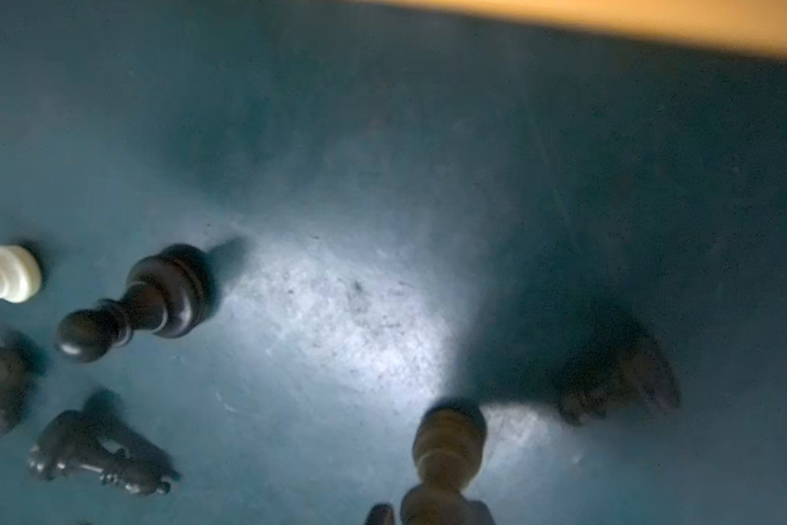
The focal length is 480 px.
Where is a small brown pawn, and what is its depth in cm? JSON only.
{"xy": [450, 438], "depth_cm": 11.3}
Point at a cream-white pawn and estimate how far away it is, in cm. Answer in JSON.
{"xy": [6, 279], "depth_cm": 13.6}
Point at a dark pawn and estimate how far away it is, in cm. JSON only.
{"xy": [162, 305], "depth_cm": 12.0}
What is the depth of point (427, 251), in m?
0.114
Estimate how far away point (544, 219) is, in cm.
10.5
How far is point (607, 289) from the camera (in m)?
0.105
